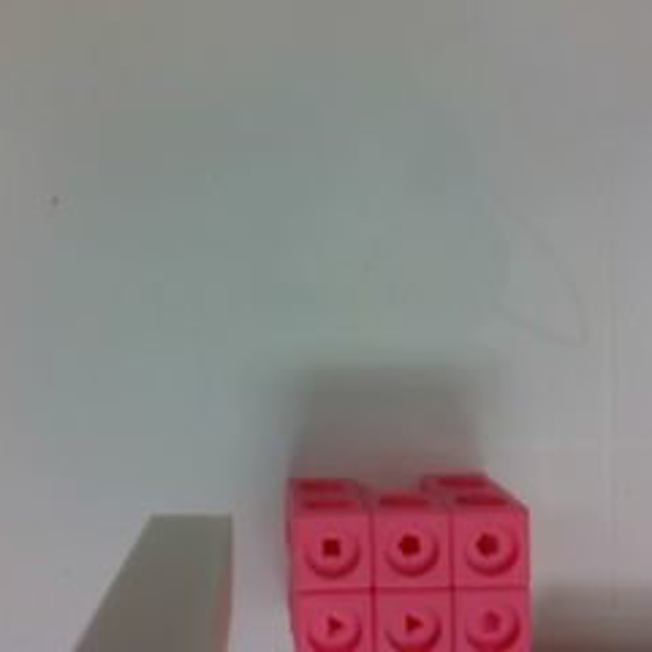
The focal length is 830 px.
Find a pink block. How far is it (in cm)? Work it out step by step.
Pixel: (408, 522)
Edges: (408, 495), (408, 588)
Span in the image = 588 − 495 = 93 px
Real span ≈ 2.3 cm
Distance = focal length × real span ÷ span in the image = 830 × 2.3 ÷ 93 = 20.5 cm
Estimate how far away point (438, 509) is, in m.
0.213
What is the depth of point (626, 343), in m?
0.243
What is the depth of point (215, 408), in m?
0.242
